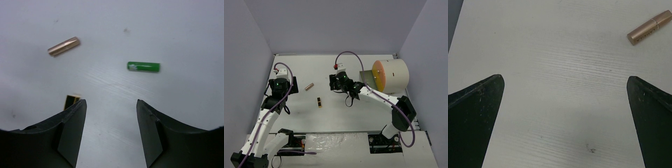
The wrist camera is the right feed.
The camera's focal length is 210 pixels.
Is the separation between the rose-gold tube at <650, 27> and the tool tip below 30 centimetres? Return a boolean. True
